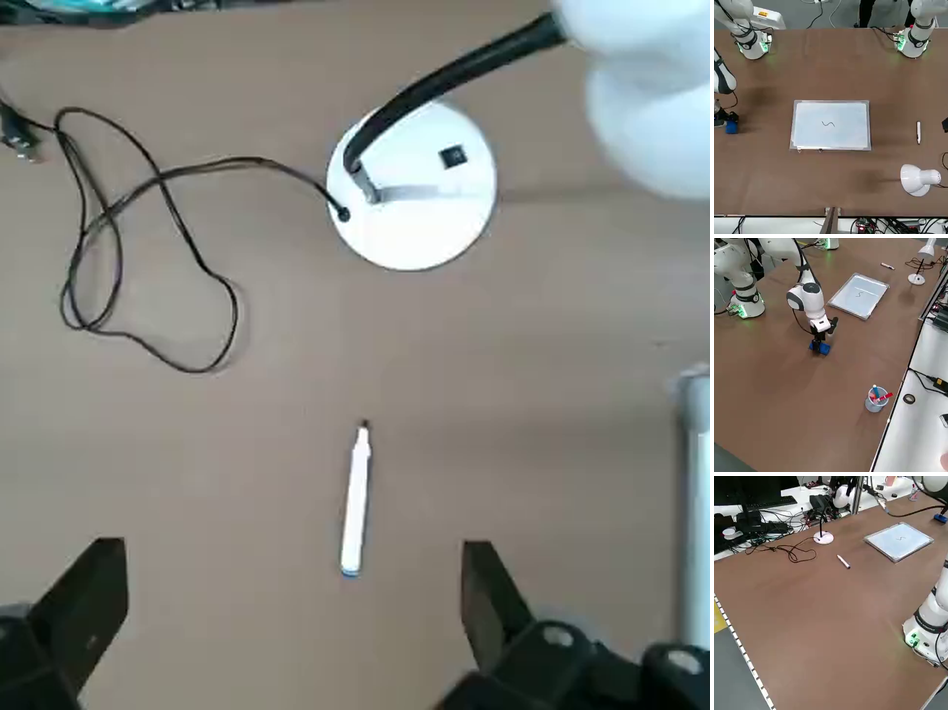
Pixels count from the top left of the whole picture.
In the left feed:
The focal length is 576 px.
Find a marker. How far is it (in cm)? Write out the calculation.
Position in the image: (356, 498)
Opposite edges: (349, 576), (365, 421)
Size in the image = sqrt((365 - 349)**2 + (576 - 421)**2) = 156 px
True size ~ 13.6 cm
Distance = focal length * true size / size in the image = 576 * 13.6 / 156 = 50.2 cm
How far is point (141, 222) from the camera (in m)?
0.514
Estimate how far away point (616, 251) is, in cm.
47.0
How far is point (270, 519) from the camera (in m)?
0.513
